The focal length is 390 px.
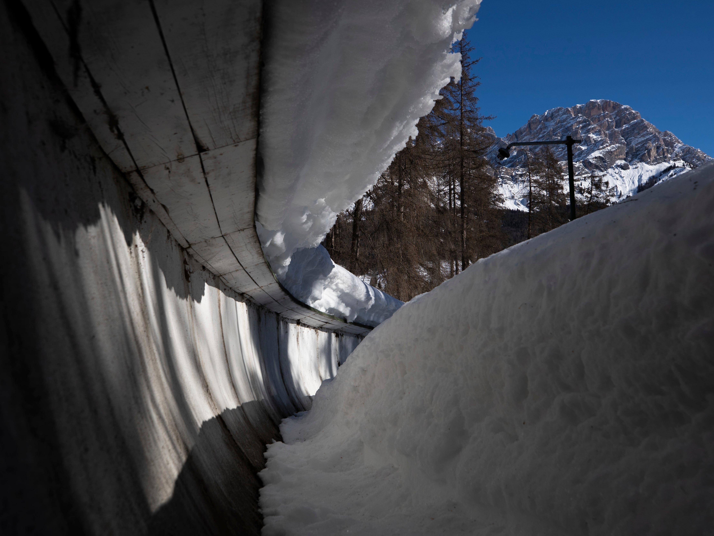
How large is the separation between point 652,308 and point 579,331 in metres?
0.34

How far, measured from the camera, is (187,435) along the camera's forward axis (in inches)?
93.5

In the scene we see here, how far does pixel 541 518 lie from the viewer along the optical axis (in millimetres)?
1800

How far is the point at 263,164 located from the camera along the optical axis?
2.60m

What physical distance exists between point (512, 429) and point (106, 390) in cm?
198

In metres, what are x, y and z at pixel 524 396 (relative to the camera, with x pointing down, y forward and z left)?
(0.71, 2.16, -0.92)

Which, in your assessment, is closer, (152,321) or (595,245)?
(595,245)

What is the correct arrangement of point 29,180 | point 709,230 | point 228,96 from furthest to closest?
point 228,96, point 709,230, point 29,180

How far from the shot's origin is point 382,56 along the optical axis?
7.01ft

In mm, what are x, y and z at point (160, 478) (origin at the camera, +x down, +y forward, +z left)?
(965, 1808, 899)

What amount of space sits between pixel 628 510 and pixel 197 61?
8.17 ft

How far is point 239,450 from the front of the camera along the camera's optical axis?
3.34 m

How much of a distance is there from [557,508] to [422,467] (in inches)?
40.1

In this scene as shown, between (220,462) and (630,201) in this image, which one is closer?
(630,201)

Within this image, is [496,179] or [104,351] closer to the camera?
[104,351]

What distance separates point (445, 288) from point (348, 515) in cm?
179

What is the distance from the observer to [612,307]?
5.93 ft

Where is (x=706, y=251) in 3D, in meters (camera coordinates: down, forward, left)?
(-0.06, 1.52, -1.34)

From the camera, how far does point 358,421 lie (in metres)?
3.95

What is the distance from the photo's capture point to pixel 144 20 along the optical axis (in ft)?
4.59

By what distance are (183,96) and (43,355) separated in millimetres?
1201

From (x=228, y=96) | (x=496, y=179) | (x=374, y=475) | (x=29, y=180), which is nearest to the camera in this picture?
(x=29, y=180)

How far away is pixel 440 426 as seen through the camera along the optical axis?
2648 mm
